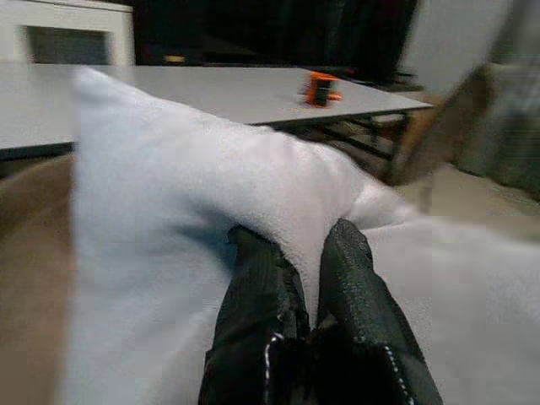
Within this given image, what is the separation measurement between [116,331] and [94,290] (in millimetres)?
16

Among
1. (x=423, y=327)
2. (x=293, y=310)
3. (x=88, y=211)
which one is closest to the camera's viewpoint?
(x=293, y=310)

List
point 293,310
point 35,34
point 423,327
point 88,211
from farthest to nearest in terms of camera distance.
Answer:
point 35,34 → point 88,211 → point 423,327 → point 293,310

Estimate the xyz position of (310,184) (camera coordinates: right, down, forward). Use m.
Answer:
(0.010, -0.004, 0.082)

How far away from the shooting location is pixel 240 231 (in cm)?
8.0

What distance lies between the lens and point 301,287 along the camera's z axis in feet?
0.221

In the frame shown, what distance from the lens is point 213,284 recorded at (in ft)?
0.314

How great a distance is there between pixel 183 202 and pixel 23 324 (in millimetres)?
346

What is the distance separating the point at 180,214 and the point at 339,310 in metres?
0.052

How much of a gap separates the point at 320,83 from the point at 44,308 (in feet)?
2.683

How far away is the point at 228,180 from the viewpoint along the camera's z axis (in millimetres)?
84

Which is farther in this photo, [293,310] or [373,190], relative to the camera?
[373,190]

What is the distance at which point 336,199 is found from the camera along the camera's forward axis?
0.296 ft

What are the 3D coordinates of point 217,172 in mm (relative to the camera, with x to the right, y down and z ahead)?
(-13, -7, 89)

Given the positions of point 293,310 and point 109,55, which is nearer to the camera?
point 293,310

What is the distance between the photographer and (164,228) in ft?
0.321

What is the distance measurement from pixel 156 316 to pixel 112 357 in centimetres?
1.7

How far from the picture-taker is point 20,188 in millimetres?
423

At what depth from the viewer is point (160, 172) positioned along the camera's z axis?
4.00 inches

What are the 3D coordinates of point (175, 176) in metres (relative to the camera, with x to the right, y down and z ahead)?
(-0.026, -0.007, 0.097)

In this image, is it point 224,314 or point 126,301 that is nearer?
point 224,314

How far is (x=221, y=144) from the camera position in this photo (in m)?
0.098
